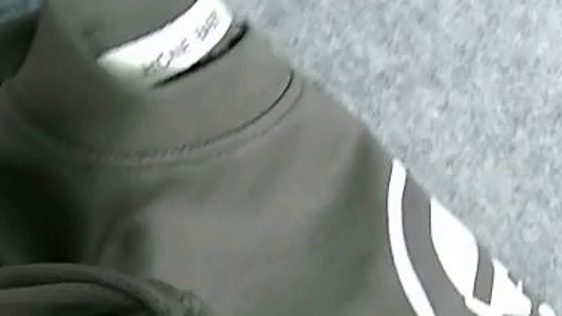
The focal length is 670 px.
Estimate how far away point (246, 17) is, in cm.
20.3
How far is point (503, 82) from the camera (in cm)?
24.2
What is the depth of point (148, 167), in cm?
15.6
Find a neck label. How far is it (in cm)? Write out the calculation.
Location: (163, 36)
Edge pixels: (160, 28), (186, 70)
Apparent size = √((186 − 160)² + (70 − 28)²) = 49 px
Physical size ≈ 1.1 cm
Depth = focal length × physical size / apparent size = 670 × 1.1 / 49 = 15.0 cm
